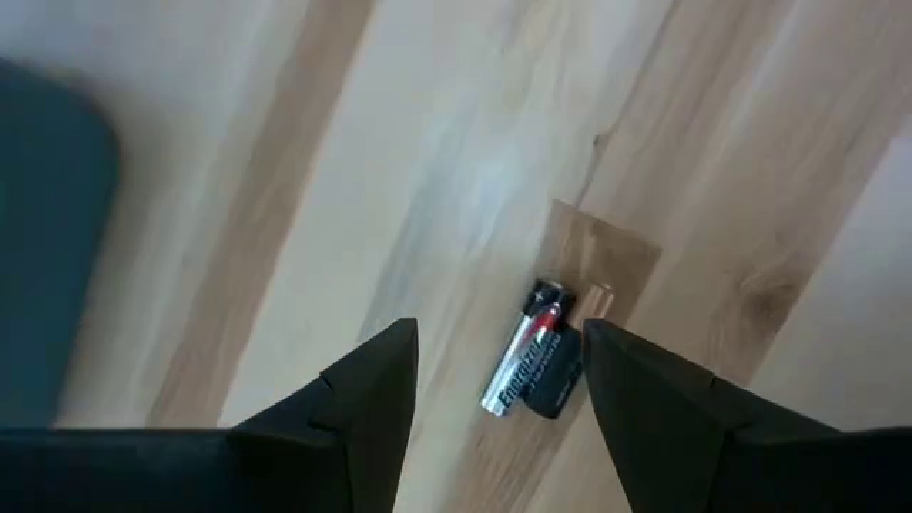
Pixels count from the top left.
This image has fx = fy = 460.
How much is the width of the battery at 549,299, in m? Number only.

0.012

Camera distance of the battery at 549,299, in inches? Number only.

6.0

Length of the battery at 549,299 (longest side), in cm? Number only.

5.0

